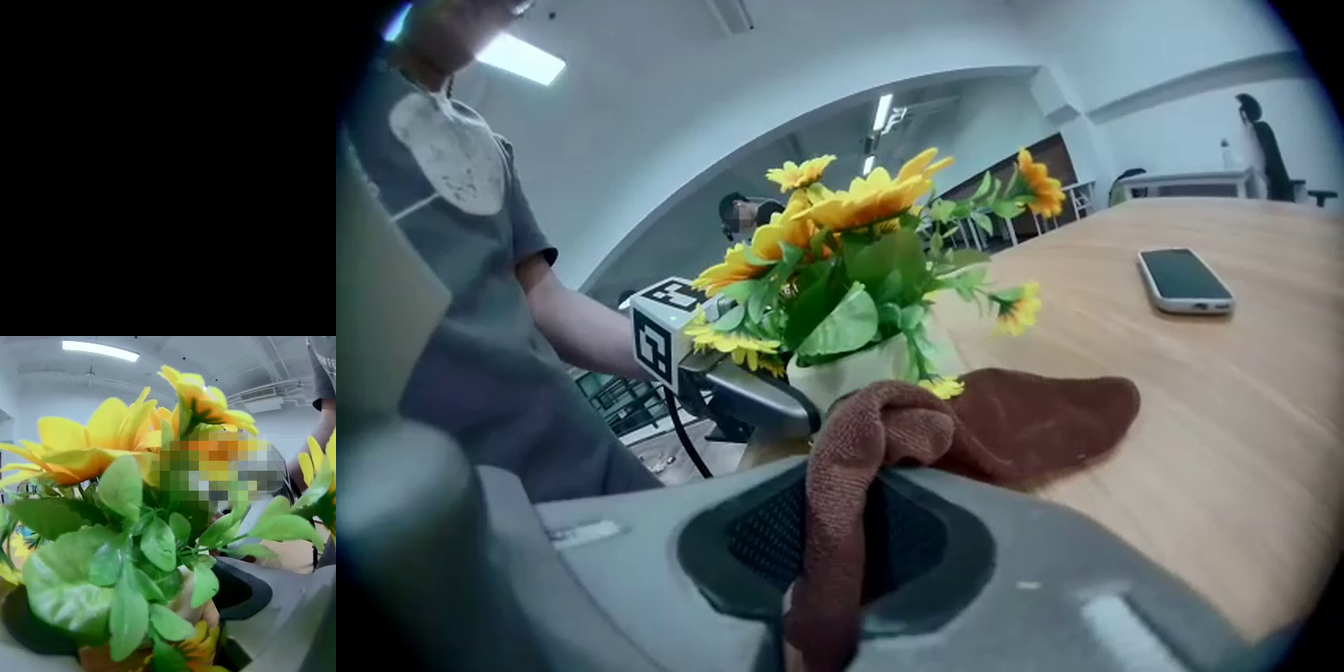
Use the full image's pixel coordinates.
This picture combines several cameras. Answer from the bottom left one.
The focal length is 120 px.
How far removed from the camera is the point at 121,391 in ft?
7.67

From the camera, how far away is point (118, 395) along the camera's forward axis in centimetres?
233.3

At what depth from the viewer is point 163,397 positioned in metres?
2.75

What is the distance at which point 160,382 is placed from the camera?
2425mm

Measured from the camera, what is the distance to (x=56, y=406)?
1.61m

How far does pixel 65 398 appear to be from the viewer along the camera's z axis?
65.78 inches

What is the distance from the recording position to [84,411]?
2.03 meters

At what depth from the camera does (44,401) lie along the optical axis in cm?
141.1
